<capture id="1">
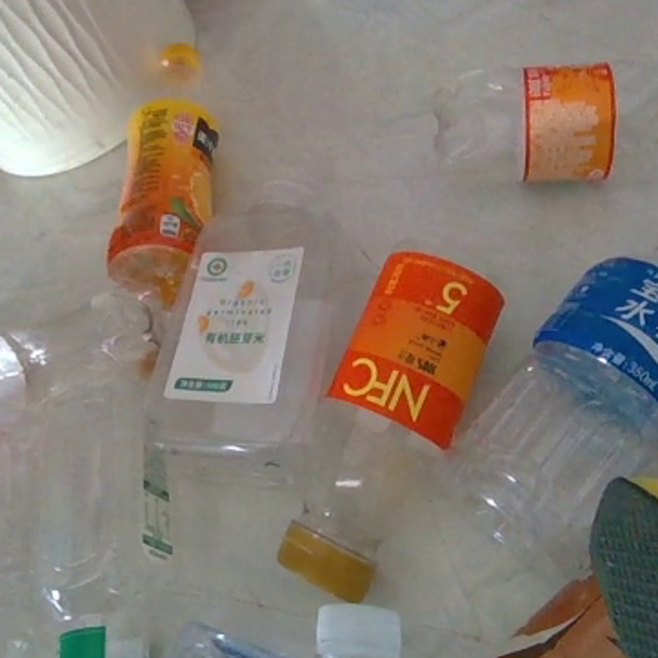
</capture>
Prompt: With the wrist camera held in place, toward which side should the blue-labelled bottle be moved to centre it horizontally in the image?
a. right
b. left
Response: b

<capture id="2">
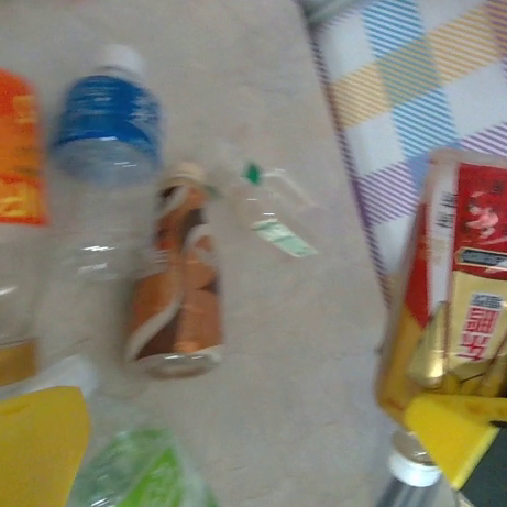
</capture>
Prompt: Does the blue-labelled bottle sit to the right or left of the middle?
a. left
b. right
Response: a

